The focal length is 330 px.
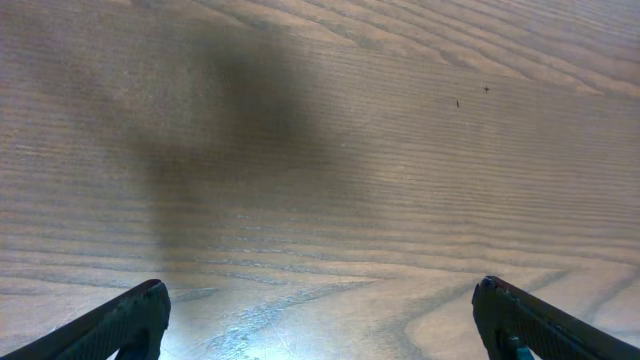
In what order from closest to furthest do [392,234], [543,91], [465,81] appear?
[392,234]
[465,81]
[543,91]

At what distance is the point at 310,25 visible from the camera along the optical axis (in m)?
0.249

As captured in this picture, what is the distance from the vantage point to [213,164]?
0.695ft

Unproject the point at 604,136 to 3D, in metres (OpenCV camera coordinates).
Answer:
(0.293, -0.046, 0.334)

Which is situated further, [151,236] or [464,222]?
[464,222]

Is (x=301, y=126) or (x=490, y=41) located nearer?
(x=301, y=126)

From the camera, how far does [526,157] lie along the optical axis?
0.296 metres

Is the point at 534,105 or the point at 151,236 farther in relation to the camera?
the point at 534,105

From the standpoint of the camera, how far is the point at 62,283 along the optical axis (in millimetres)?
177

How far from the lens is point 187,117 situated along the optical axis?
0.212m

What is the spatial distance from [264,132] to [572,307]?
1.005 feet

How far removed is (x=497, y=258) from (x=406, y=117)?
14.0cm

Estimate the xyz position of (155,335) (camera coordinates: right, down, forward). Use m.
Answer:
(-0.046, 0.042, 0.088)

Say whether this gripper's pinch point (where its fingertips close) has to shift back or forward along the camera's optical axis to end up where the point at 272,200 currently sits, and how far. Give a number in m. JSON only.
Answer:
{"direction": "forward", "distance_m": 0.125}

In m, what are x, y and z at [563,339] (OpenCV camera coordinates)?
(0.048, 0.031, 0.064)

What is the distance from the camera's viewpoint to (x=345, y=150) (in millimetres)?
242

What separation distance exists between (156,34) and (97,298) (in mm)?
168

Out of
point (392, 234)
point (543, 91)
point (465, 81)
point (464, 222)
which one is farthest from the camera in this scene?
point (543, 91)

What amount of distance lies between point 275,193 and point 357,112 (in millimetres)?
90

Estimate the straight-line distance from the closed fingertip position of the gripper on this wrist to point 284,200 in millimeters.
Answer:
131

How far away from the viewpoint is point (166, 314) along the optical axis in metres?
0.095

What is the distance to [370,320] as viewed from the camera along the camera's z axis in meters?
0.227

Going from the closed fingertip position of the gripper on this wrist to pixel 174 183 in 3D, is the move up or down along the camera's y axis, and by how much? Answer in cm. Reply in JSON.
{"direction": "up", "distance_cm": 3.2}

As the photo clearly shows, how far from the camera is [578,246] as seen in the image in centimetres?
29.9

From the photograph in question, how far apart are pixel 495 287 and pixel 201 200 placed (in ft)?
0.565

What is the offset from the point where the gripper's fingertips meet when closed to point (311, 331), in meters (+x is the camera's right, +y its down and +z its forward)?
(-0.006, 0.066, 0.119)

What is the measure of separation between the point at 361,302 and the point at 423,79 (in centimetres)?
18.6
